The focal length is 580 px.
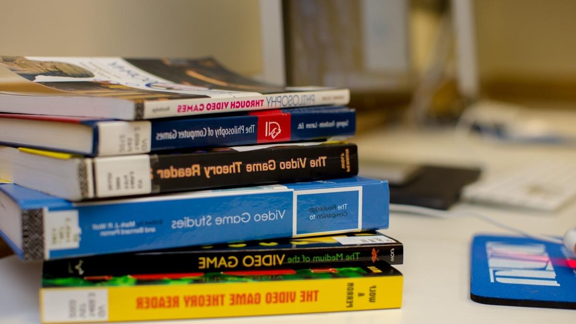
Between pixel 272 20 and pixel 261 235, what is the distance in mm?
456

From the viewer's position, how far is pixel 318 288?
0.46 meters

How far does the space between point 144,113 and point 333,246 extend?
18 centimetres

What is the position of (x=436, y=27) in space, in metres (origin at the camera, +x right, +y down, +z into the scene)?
(0.39, -0.36, 1.53)

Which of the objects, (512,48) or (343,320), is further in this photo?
(512,48)

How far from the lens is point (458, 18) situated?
1.49 meters

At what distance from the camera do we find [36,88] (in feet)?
2.27

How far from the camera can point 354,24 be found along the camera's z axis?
0.94 m

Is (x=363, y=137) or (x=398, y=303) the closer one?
(x=398, y=303)

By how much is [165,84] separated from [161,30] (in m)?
0.30

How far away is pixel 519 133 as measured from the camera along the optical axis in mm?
1487

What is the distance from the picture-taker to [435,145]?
1384mm

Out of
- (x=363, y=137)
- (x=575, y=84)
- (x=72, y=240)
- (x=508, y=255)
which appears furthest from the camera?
(x=575, y=84)

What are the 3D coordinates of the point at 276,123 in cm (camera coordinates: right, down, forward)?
(-1, -3, 52)

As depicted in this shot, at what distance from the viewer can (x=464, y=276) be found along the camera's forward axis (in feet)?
1.81

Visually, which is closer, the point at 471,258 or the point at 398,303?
the point at 398,303

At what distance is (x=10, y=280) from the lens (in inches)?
19.8

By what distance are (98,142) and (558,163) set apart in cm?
98

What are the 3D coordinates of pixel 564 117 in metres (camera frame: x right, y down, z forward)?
(0.96, -0.15, 2.01)

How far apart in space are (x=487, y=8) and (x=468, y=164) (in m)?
1.56

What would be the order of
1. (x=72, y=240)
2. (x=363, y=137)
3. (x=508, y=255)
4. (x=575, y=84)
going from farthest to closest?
(x=575, y=84) > (x=363, y=137) > (x=508, y=255) > (x=72, y=240)

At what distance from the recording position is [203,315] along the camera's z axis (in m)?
0.44

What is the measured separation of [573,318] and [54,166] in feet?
1.39
